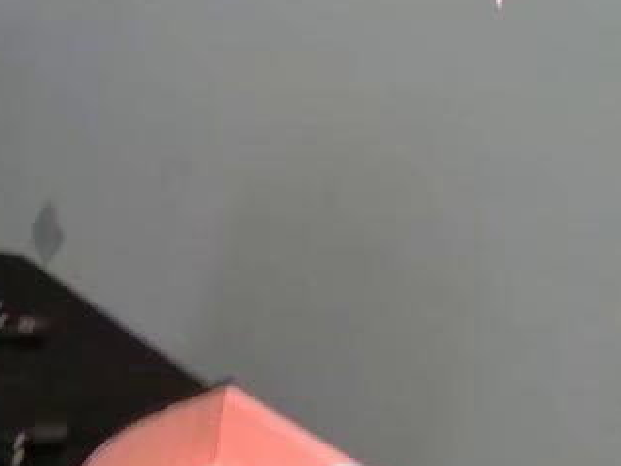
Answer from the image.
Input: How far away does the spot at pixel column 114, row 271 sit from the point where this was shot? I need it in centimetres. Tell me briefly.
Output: Close to 78.2 centimeters.
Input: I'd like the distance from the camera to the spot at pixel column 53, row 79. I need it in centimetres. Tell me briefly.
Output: Looks like 79.3 centimeters.
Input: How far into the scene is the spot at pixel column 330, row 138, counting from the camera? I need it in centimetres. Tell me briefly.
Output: I'd estimate 56.8 centimeters.
